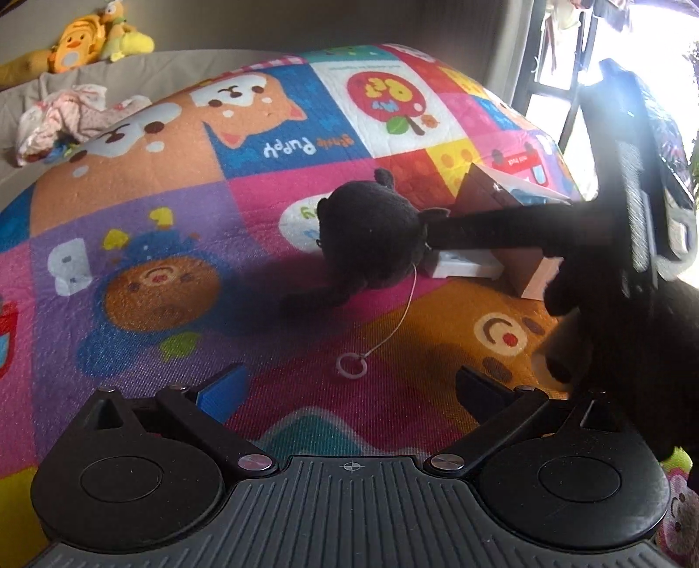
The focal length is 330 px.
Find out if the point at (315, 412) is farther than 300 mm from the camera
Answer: Nope
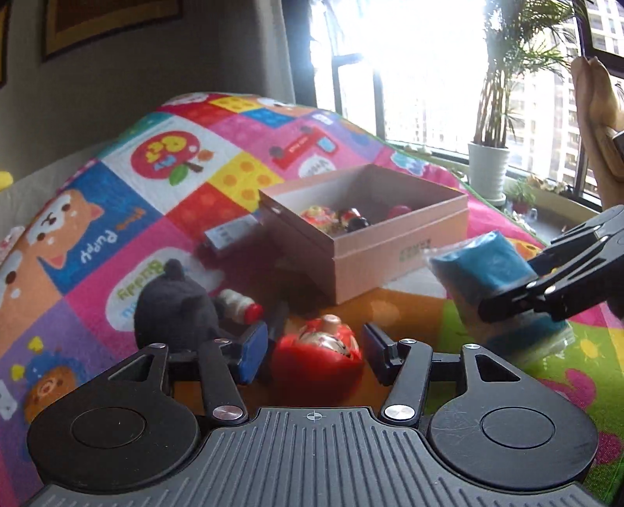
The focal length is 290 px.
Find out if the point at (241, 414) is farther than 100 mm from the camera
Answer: Nope
